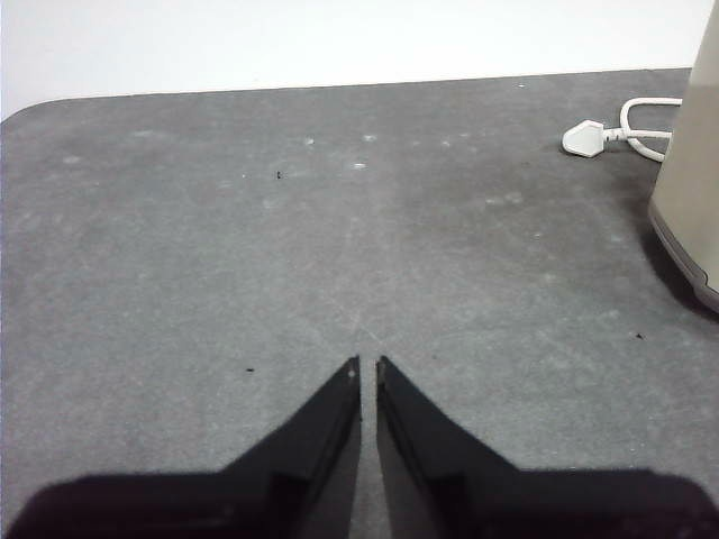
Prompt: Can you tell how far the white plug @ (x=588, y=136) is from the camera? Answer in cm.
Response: It's 48.9 centimetres away.

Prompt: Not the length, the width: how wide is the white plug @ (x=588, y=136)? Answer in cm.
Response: Somewhere near 3.8 centimetres.

